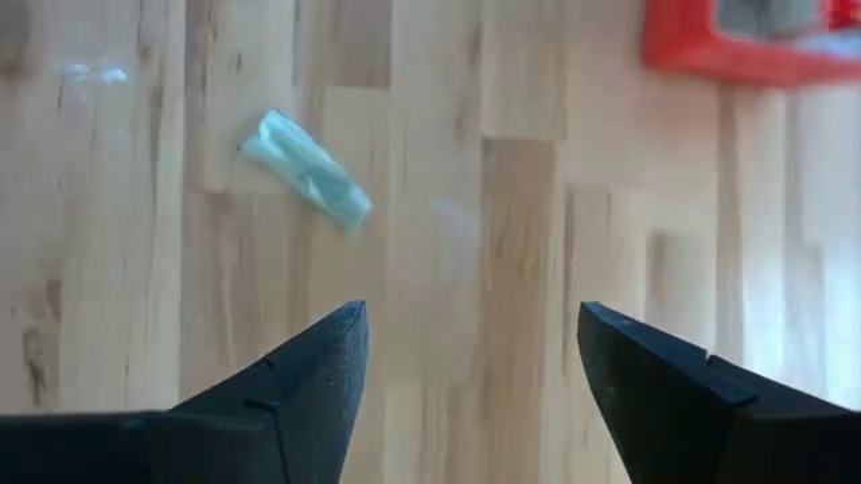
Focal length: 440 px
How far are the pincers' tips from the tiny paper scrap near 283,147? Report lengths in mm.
127 millimetres
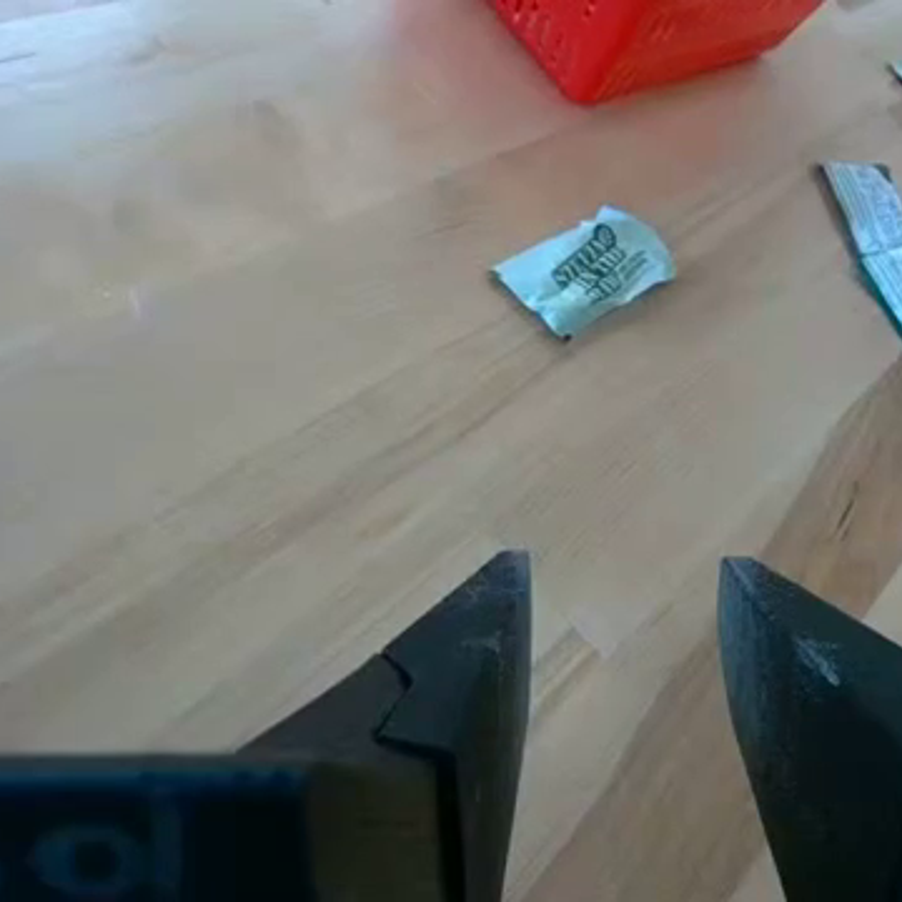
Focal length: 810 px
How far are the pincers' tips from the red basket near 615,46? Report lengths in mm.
211 millimetres
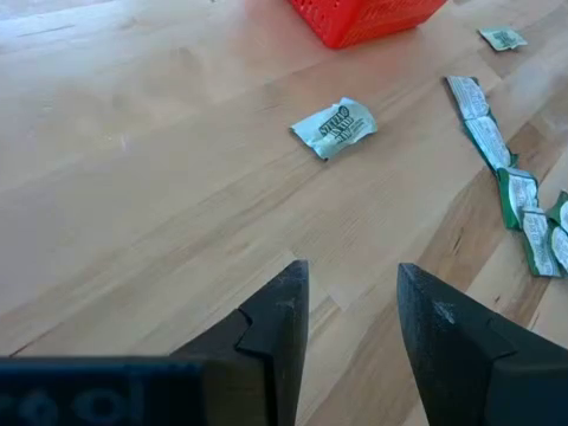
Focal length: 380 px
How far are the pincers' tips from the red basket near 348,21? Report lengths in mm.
210 millimetres
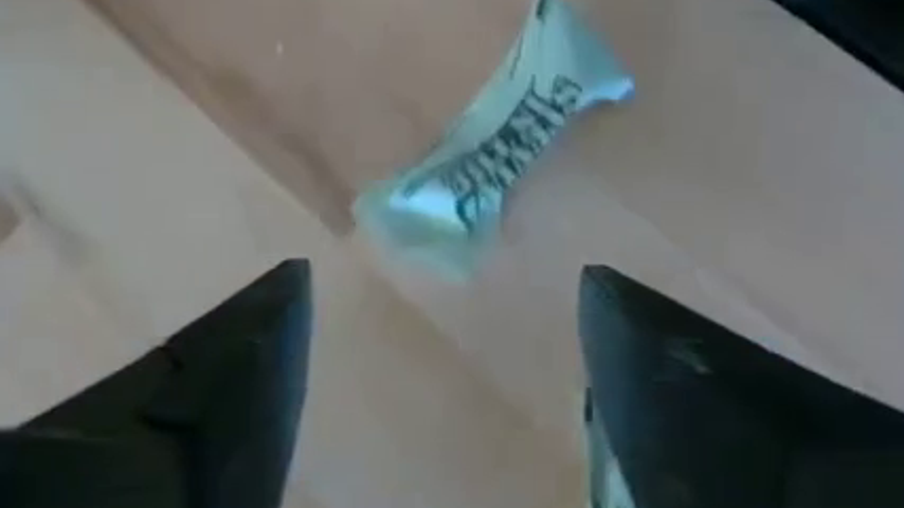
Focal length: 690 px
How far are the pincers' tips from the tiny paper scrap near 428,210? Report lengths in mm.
34 millimetres
